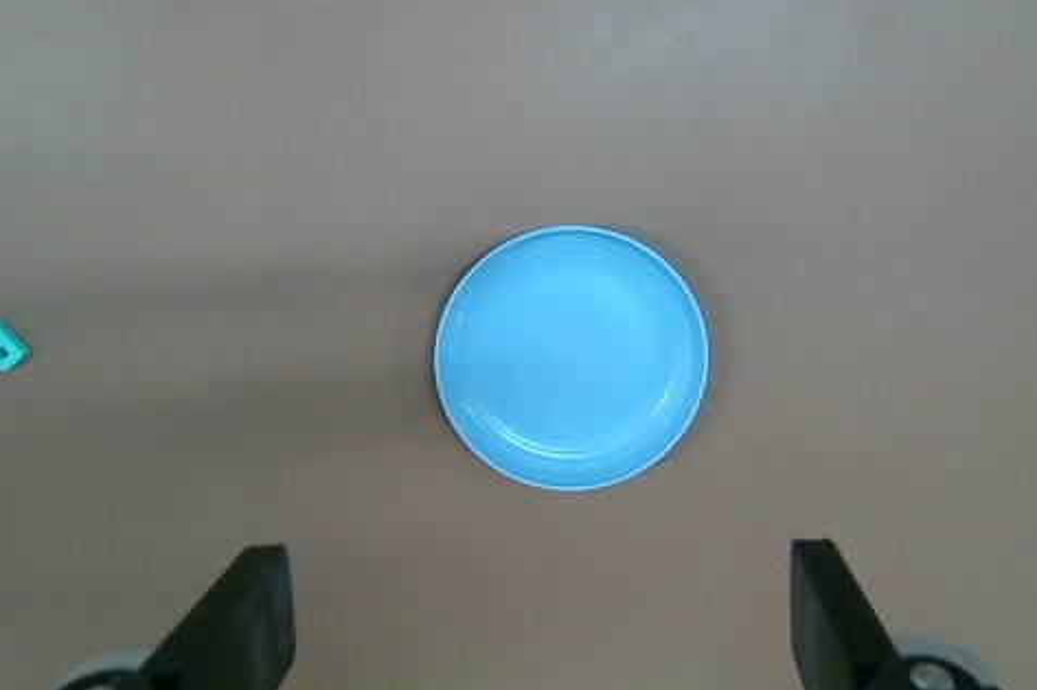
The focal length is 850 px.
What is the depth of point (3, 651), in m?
0.65
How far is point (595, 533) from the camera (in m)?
0.66
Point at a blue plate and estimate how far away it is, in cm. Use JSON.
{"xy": [573, 355], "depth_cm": 63.0}
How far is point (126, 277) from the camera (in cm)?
61.2
